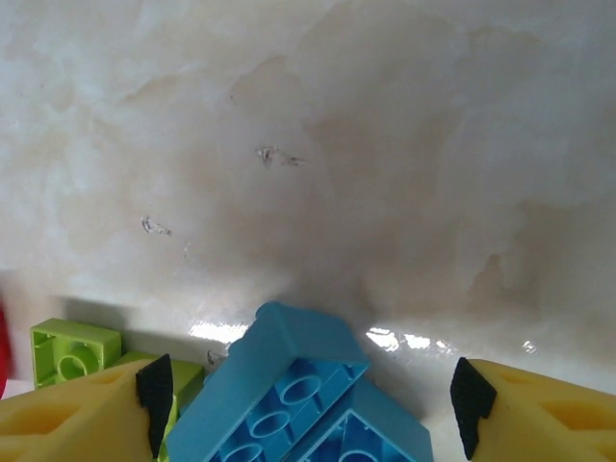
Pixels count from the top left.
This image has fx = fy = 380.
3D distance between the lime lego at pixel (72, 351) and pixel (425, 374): 12.8 cm
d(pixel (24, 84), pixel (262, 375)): 13.4 cm
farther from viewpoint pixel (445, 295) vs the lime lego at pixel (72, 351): the lime lego at pixel (72, 351)
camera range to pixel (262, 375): 10.2 cm
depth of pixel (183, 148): 12.8 cm
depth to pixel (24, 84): 13.6 cm
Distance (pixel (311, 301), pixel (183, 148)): 6.8 cm
